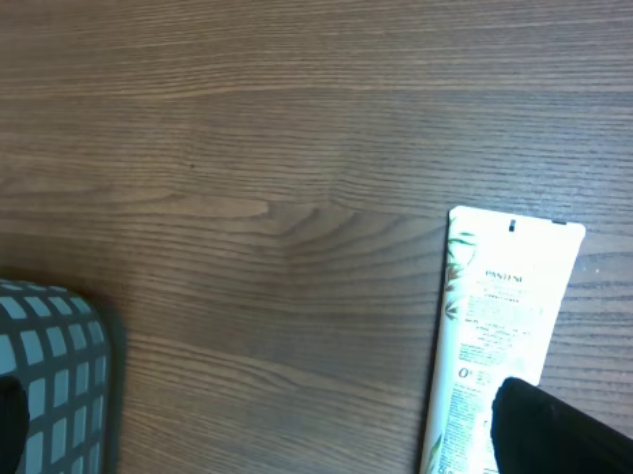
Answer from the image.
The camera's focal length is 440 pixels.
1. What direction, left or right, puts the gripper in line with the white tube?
Right.
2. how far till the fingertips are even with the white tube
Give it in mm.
179 millimeters.
